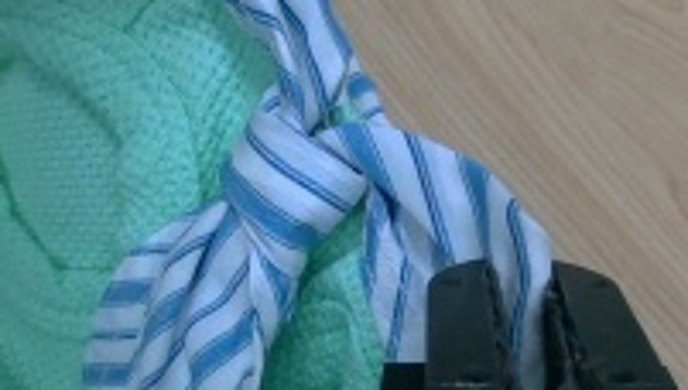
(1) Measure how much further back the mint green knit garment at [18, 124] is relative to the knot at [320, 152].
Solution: Approximately 43 millimeters.
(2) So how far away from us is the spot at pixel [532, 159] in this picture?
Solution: Approximately 214 millimeters.
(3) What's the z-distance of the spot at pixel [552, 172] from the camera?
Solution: Approximately 212 millimeters.
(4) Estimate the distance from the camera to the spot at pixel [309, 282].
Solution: Approximately 104 millimeters.
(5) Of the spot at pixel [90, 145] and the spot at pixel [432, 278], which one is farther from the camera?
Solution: The spot at pixel [90, 145].
